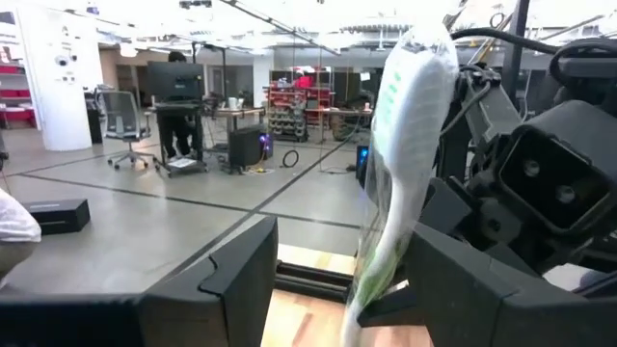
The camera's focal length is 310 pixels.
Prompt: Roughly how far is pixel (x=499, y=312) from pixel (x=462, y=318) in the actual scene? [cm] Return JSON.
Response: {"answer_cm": 1.3}

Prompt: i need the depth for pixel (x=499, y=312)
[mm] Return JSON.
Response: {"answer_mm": 58}

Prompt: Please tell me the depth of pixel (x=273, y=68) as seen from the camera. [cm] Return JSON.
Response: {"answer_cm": 498.2}

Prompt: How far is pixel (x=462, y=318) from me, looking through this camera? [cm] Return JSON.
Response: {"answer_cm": 7.0}

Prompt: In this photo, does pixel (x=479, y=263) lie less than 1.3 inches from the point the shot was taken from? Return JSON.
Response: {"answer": false}

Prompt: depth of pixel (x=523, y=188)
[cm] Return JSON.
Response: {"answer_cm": 15.7}

